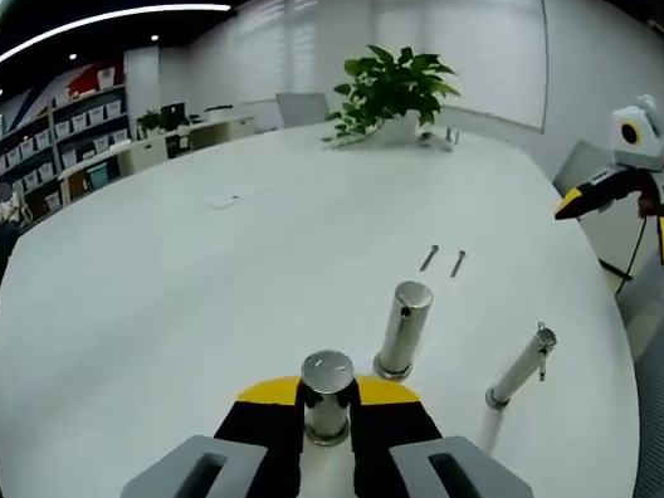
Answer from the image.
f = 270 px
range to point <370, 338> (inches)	7.2
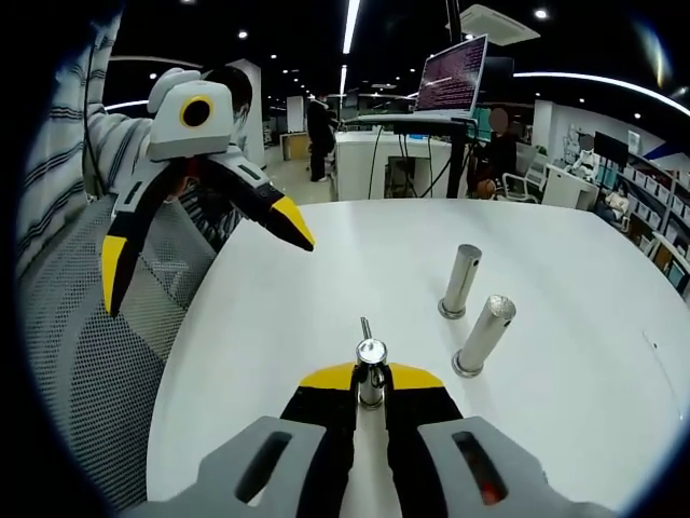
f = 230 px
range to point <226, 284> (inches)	9.0
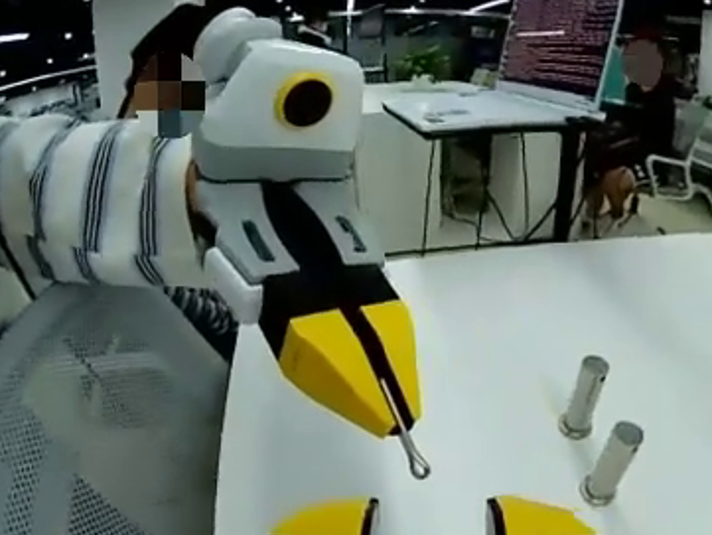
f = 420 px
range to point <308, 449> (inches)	11.1
